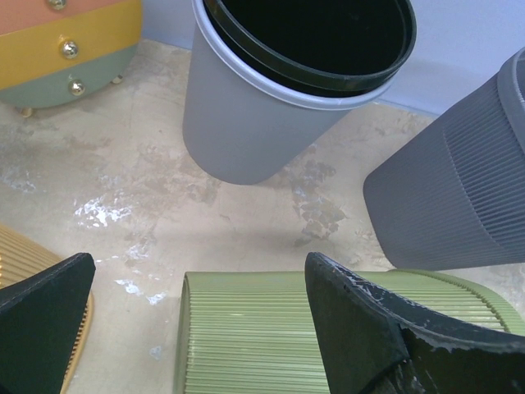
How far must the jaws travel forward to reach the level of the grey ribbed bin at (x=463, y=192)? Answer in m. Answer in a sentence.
Only counting the approach direction, the grey ribbed bin at (x=463, y=192) is forward of the fingertip plane by 0.214 m.
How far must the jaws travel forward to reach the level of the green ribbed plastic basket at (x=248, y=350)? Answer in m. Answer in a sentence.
Only counting the approach direction, the green ribbed plastic basket at (x=248, y=350) is forward of the fingertip plane by 0.021 m.
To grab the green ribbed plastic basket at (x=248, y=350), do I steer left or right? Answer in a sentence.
To bring the tool in line with the green ribbed plastic basket at (x=248, y=350), nudge it right.
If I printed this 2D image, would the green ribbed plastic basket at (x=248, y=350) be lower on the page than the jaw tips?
Yes.
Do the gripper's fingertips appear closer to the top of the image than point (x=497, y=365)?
Yes.
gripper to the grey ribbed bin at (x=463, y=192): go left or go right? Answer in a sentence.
Aligning the TCP with the grey ribbed bin at (x=463, y=192) requires a shift to the right.
